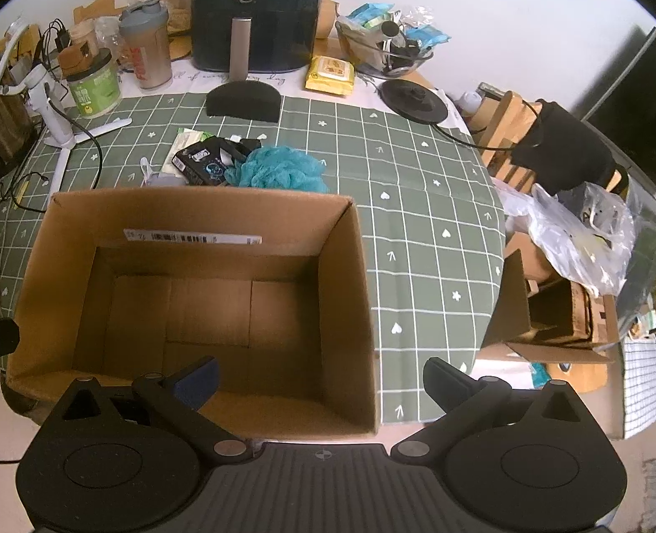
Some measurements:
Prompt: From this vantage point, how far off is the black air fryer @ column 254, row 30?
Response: 43.2 cm

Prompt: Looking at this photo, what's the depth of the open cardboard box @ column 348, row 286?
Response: 22.0 cm

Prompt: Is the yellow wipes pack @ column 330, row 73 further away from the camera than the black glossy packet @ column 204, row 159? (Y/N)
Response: Y

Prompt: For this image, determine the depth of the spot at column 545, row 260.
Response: 58.6 cm

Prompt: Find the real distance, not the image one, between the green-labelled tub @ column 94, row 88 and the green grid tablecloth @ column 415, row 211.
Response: 60.3 cm

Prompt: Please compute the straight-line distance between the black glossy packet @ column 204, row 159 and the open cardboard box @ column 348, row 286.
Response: 27.8 cm

